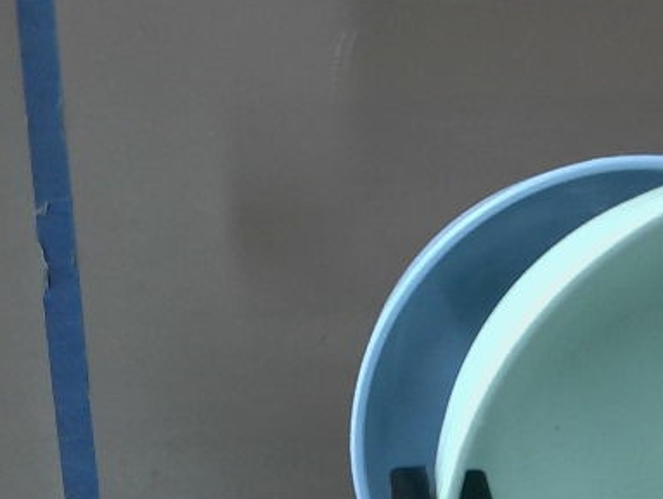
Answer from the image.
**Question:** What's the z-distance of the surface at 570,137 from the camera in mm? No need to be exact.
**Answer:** 234 mm.

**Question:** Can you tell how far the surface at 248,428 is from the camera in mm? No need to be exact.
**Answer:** 246 mm.

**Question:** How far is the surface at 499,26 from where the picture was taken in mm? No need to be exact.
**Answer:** 227 mm.

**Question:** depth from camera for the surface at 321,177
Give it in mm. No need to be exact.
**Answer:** 232 mm.

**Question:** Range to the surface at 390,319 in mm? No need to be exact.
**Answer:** 209 mm.

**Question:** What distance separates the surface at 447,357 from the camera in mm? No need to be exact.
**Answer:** 218 mm.

